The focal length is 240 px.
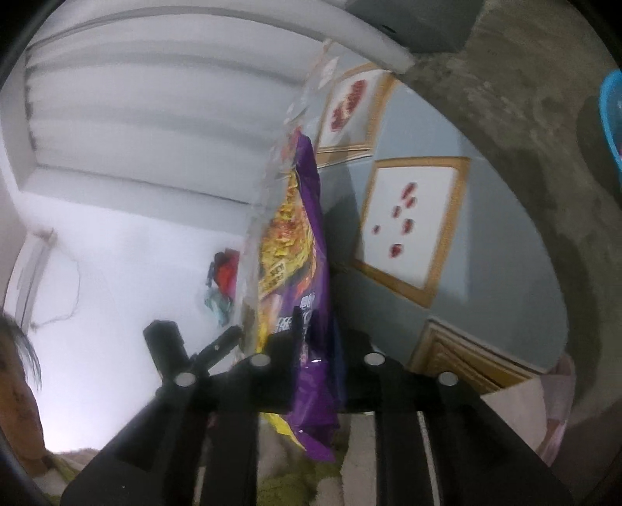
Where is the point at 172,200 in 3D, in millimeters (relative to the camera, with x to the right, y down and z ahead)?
(-909, -366, 1288)

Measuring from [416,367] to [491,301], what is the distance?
0.05 meters

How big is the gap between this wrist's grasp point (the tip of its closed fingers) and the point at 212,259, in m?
1.49

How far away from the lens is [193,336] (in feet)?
4.82

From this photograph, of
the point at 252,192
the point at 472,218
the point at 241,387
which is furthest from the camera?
the point at 252,192

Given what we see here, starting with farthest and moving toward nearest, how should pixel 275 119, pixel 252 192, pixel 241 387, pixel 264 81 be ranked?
pixel 252 192, pixel 275 119, pixel 264 81, pixel 241 387

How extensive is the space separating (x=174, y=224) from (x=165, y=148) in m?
0.48

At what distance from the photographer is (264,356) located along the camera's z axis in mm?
81

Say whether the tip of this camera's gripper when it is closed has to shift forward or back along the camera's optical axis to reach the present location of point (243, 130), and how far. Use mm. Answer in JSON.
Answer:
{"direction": "forward", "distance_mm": 986}

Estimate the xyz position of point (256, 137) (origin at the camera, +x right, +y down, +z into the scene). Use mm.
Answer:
(-326, -656, 1161)

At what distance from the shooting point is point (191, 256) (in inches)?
55.19

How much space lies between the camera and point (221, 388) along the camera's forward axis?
2.59 inches

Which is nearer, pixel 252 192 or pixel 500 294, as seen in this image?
pixel 500 294

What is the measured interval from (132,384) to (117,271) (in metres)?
0.85

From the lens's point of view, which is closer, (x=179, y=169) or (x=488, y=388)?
(x=488, y=388)

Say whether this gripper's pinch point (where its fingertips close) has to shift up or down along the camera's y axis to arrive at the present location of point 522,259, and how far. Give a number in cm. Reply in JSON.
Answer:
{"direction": "up", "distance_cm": 3.6}

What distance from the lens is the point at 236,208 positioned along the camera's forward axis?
1.49 m

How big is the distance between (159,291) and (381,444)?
1.71 metres

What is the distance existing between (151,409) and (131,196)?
1631 millimetres

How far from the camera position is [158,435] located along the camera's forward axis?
0.138 ft

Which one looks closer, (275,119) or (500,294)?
(500,294)

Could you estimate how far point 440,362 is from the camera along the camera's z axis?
98 millimetres

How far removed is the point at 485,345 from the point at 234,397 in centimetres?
10.0

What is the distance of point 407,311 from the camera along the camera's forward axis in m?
0.13

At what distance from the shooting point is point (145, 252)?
1264 millimetres

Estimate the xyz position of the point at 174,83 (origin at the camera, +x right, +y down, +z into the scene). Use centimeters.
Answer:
(-70.3, -86.6, 78.8)

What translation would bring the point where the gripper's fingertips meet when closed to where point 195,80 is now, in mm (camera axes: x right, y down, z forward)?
(-590, -901, 686)
